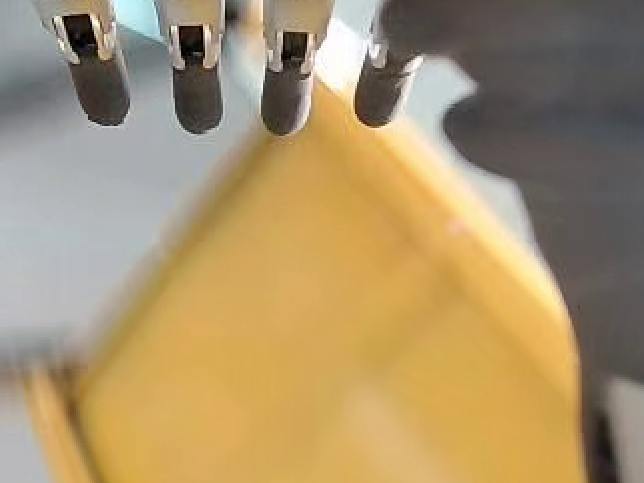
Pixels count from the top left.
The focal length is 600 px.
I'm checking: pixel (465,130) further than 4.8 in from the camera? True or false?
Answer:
False
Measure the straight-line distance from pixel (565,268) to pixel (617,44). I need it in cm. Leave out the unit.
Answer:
3.0
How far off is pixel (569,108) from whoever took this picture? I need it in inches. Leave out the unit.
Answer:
2.7
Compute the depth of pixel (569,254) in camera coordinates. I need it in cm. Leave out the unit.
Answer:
7.9
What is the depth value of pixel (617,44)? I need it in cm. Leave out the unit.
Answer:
6.2
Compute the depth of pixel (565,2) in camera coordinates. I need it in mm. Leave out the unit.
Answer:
63
